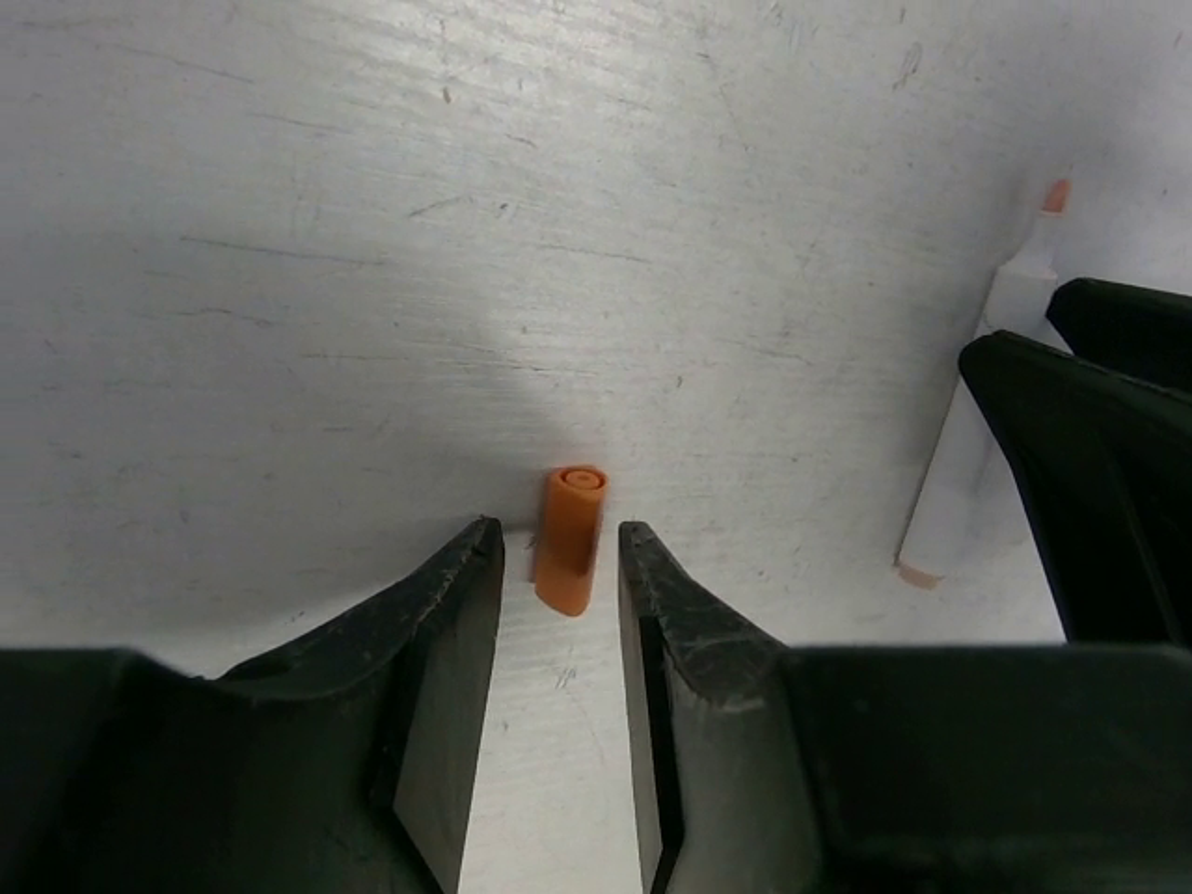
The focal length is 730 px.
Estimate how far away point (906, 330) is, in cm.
17.0
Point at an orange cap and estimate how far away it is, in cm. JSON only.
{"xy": [565, 559], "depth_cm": 15.2}
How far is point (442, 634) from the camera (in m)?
0.095
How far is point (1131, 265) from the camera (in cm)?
19.2
